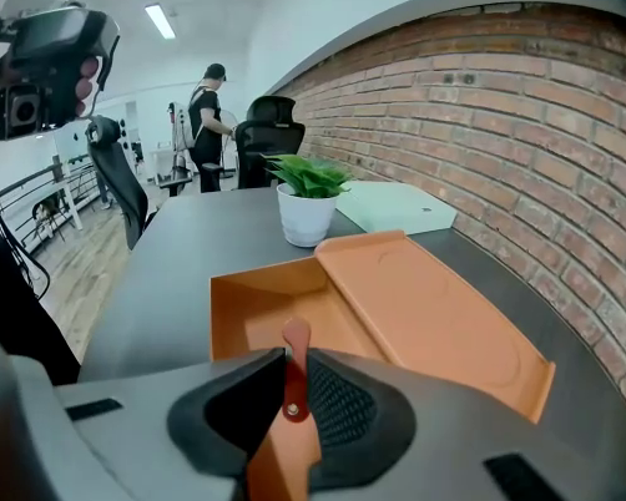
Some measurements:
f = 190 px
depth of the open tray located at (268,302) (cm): 22.9
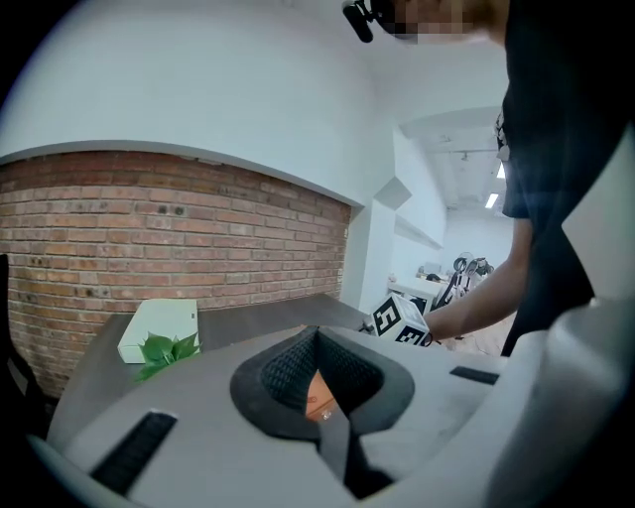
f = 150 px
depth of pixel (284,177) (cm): 69.2
